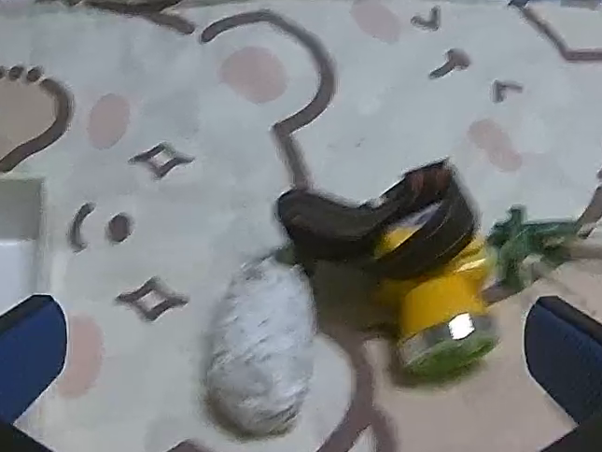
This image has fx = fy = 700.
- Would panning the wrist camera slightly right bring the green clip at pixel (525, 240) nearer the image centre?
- yes
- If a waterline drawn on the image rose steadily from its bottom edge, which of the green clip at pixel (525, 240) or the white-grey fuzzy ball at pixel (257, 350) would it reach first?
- the white-grey fuzzy ball
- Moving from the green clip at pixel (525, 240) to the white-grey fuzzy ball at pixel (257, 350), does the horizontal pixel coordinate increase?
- no
